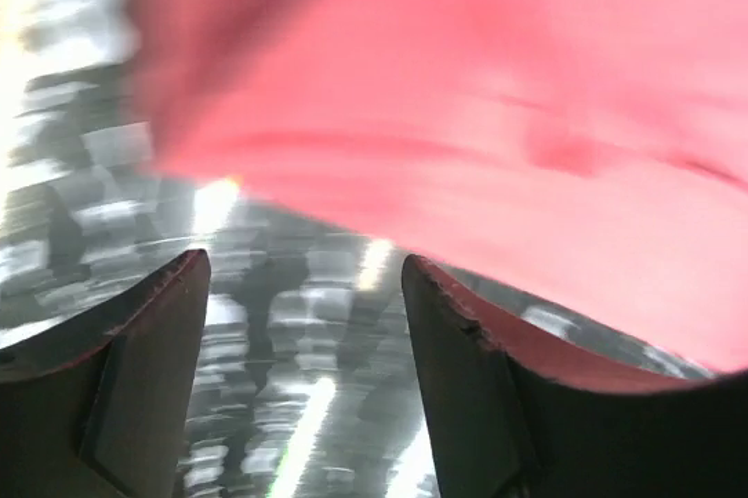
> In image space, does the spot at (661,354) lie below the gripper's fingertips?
Yes.
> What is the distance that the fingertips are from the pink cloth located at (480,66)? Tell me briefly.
About 149mm.
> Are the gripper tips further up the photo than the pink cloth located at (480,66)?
No.
